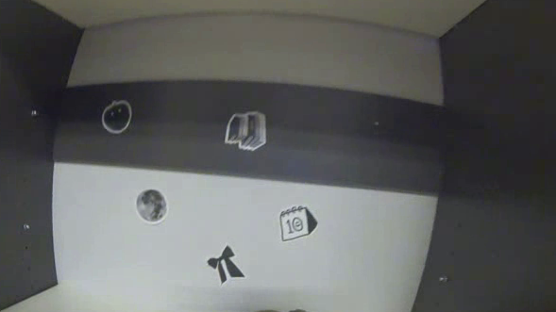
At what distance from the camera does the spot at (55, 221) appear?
About 31.8 centimetres.
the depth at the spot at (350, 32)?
That's 34.0 centimetres.
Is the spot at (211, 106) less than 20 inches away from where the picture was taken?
yes
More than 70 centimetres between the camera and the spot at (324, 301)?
no
